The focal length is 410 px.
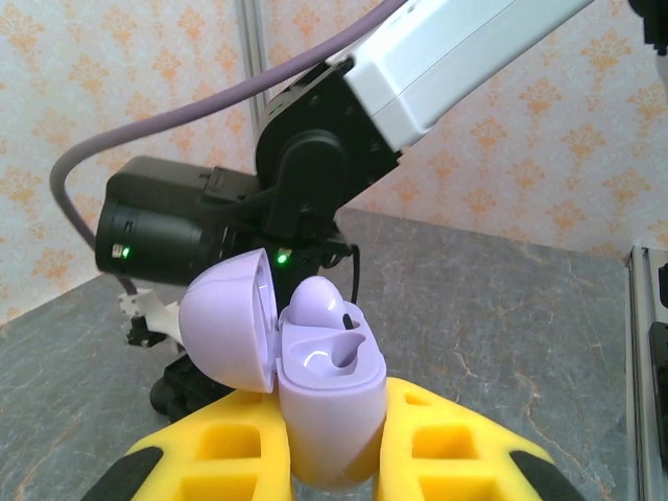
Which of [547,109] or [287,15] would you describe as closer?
[547,109]

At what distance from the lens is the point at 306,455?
7.0cm

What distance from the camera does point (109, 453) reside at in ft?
1.206

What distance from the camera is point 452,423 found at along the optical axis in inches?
2.68

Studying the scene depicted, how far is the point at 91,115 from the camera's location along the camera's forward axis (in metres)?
0.617

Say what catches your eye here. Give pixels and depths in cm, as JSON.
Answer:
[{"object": "open lilac plastic charging case", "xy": [313, 360], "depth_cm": 7.7}]

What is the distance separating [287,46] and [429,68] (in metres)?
0.712

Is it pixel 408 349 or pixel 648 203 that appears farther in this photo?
pixel 648 203

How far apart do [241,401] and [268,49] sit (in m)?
0.891

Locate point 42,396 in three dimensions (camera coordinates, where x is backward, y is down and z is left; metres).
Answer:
(-0.432, 0.154, 0.305)

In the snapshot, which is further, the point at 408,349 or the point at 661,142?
the point at 661,142

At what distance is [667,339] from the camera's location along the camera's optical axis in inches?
17.78

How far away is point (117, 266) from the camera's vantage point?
222 millimetres

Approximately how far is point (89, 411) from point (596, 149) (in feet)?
2.462

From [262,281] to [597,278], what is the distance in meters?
0.625

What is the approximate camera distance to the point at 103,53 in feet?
2.013

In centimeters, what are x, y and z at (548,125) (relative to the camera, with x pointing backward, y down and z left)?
(-63.8, -19.7, -34.4)

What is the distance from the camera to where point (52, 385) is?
0.445 metres
